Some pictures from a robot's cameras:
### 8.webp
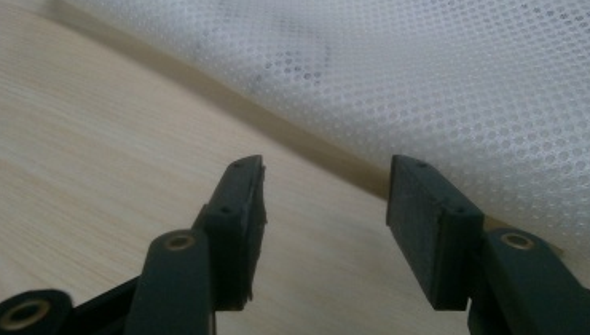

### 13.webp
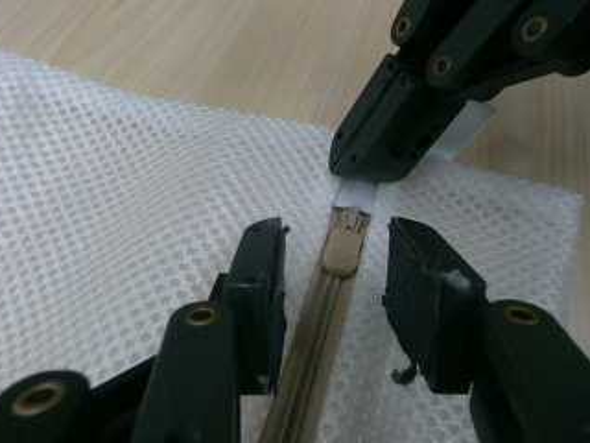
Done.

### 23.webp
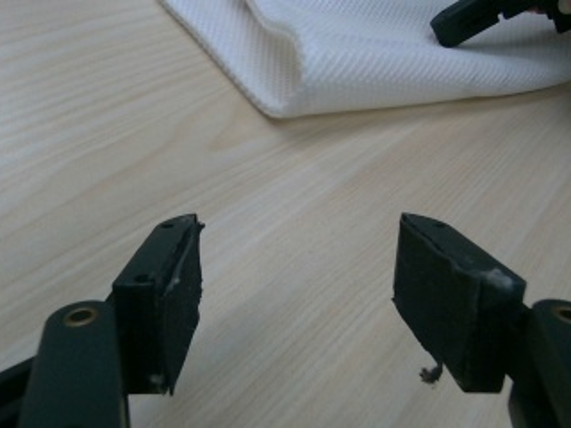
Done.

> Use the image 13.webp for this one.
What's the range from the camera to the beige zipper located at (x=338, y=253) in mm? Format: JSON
{"answer_mm": 118}
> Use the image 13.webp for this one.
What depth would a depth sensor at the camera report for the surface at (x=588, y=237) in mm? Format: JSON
{"answer_mm": 140}
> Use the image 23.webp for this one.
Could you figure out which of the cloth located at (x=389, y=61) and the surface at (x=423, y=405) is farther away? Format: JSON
{"answer": "cloth located at (x=389, y=61)"}
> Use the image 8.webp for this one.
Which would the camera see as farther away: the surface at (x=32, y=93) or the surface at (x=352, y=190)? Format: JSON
{"answer": "surface at (x=32, y=93)"}
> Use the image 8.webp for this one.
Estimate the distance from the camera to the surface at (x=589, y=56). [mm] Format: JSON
{"answer_mm": 144}
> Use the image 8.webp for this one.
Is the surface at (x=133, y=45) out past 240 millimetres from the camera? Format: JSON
{"answer": false}
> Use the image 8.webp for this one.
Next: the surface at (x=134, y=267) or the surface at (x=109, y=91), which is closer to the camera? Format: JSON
{"answer": "surface at (x=134, y=267)"}
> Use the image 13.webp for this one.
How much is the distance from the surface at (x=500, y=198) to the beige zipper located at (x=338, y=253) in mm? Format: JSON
{"answer_mm": 57}
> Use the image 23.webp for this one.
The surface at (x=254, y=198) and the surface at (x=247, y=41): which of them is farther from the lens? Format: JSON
{"answer": "surface at (x=247, y=41)"}
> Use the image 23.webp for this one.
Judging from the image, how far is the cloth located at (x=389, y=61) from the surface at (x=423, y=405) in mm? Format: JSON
{"answer_mm": 184}
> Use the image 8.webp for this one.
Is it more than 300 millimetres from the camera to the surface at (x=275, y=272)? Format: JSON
{"answer": false}
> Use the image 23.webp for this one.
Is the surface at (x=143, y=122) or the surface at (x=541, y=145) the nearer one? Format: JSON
{"answer": "surface at (x=143, y=122)"}
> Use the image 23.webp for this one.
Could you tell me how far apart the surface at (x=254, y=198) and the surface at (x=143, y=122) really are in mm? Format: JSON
{"answer_mm": 71}
